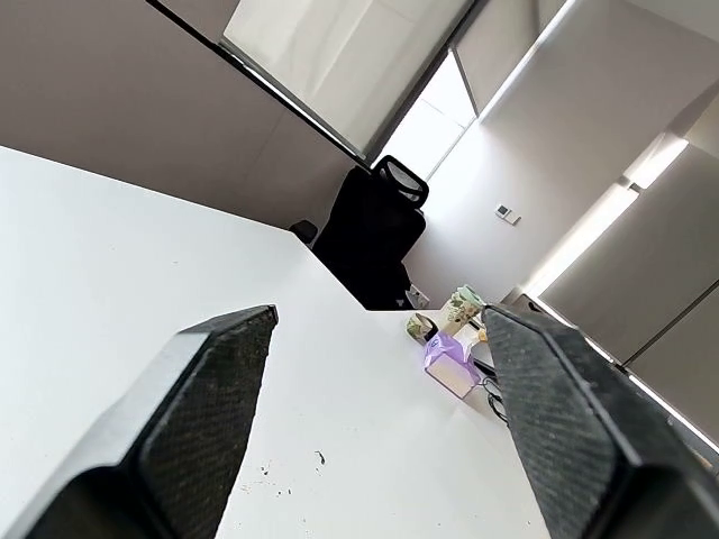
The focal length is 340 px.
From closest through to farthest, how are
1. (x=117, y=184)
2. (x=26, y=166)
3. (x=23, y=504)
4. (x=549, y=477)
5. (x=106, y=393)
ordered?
(x=549, y=477) < (x=23, y=504) < (x=106, y=393) < (x=26, y=166) < (x=117, y=184)

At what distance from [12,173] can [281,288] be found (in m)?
0.322

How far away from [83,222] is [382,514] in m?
0.429

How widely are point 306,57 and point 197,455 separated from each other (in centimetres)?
157.7

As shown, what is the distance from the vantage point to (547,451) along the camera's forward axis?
66 mm

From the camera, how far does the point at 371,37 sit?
1451 mm

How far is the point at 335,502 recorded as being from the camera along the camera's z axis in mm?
295

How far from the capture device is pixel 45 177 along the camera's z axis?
0.381 metres

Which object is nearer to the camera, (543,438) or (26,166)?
(543,438)

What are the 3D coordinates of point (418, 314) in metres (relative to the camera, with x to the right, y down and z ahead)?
(0.110, 0.054, 0.790)

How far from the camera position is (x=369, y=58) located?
59.78 inches

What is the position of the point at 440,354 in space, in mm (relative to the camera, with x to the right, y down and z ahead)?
(135, 121, 658)

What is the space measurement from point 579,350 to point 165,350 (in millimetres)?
79

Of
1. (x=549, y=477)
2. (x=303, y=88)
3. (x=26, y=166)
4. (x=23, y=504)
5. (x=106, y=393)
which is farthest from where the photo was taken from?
(x=303, y=88)

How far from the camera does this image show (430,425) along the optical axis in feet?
1.671

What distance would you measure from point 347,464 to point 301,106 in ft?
4.814

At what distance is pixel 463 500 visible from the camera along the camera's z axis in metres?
0.418

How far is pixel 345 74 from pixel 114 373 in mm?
1593

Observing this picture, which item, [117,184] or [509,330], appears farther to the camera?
[117,184]

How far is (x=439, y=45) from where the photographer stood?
1741 mm

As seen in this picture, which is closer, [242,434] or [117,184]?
[242,434]

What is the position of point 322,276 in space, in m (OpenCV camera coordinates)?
(-0.099, -0.031, 0.697)

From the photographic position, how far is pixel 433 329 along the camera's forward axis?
80.9 cm
